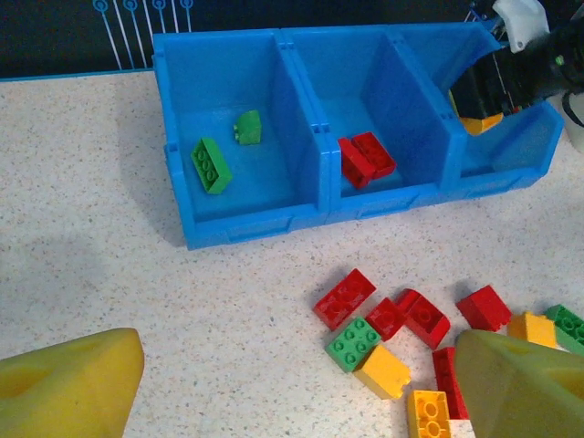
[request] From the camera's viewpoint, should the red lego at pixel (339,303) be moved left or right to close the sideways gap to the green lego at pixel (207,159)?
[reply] Left
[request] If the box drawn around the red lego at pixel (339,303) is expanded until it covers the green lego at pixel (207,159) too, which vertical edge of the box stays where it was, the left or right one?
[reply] Right
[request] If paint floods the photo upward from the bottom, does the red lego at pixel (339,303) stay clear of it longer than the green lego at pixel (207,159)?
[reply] No
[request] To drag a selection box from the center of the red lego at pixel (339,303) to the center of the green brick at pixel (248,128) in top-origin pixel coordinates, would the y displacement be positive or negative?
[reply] Negative
